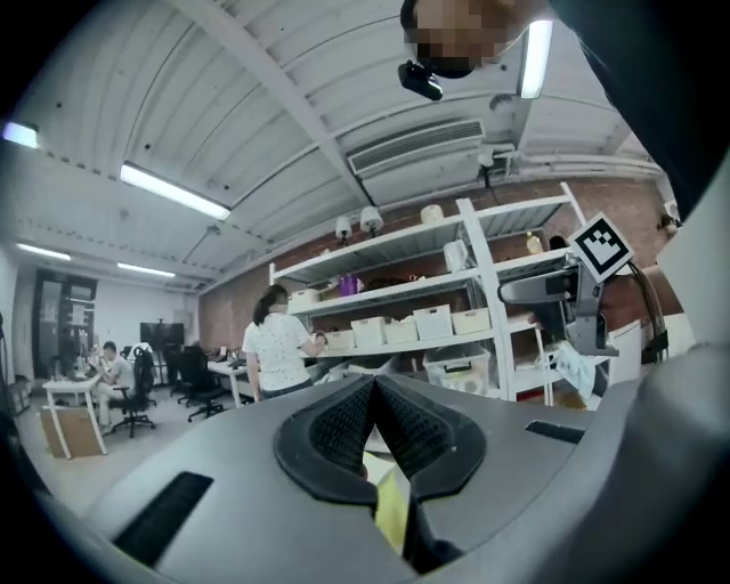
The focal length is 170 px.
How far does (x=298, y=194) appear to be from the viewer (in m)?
1.961

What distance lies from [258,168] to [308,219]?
3.773ft

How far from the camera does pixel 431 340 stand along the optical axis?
44.42 inches

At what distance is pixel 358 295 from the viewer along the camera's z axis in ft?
4.475

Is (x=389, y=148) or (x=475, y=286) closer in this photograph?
(x=389, y=148)

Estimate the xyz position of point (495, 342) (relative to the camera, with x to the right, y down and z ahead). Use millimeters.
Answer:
(814, 344, 964)

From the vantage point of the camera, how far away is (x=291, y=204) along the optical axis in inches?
83.01

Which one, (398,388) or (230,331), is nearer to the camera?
(398,388)

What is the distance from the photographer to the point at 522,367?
102.2 centimetres

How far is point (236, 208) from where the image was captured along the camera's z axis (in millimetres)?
1882

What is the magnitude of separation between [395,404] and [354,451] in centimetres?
3.6

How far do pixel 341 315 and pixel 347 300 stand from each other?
2.575 ft

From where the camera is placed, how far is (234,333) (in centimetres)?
299.0

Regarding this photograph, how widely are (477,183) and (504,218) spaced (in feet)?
2.472

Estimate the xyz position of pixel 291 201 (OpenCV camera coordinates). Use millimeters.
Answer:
(-1063, -1193, 2044)

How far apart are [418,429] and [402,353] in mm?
1788

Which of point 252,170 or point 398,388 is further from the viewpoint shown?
point 252,170

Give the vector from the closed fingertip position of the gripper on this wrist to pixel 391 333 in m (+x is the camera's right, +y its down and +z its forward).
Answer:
(0.147, 0.271, 1.153)

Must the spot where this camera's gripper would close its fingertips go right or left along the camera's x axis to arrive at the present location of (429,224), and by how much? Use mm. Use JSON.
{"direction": "right", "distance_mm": 435}

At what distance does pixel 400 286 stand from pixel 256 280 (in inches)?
114.73

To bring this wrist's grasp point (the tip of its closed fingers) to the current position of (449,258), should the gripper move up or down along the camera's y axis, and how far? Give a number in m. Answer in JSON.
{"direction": "up", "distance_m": 0.297}

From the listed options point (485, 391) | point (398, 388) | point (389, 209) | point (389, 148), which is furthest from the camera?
point (389, 209)

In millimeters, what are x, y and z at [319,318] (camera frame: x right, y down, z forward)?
(-676, 379, 2221)

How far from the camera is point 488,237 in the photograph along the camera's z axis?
1570 millimetres

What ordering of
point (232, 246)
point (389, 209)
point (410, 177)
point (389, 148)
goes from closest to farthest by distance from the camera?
point (389, 148), point (410, 177), point (389, 209), point (232, 246)

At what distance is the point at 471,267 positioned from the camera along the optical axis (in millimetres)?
1146

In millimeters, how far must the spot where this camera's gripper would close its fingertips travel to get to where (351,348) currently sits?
1322
